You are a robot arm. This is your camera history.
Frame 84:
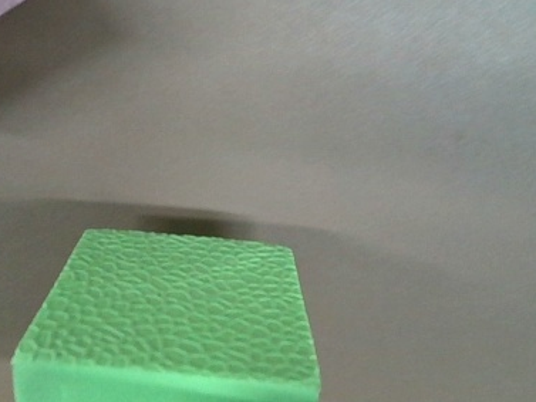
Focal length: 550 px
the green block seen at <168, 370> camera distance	10.8 cm
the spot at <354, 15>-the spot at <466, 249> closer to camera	the spot at <354, 15>
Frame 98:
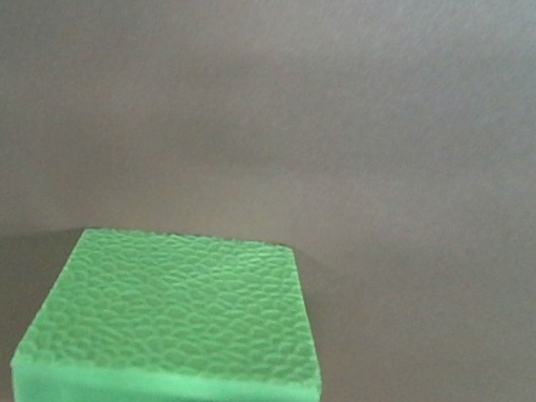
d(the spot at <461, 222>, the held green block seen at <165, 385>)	10.0 cm
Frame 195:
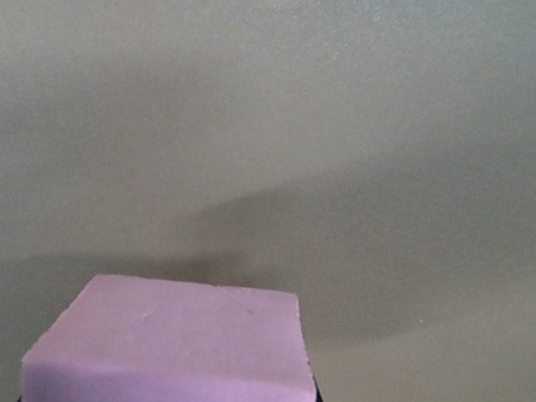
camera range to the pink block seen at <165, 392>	11.6 cm
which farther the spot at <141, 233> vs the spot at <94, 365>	the spot at <141, 233>
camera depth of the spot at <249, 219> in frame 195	22.5 cm
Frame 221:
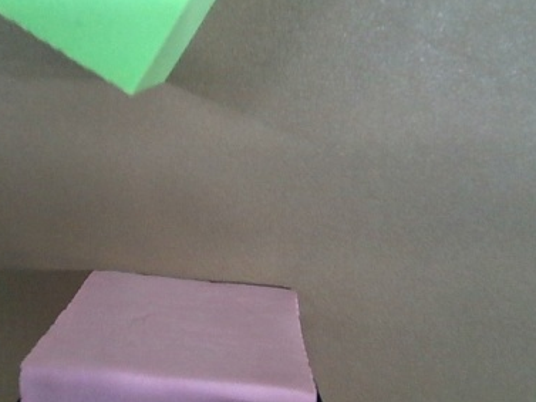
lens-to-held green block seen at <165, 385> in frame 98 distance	10.4 cm
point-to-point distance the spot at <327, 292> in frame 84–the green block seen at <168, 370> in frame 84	10.6 cm
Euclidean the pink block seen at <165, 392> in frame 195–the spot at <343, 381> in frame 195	15.2 cm
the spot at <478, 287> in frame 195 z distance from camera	24.6 cm
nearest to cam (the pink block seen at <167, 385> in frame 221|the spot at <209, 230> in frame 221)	the pink block seen at <167, 385> in frame 221
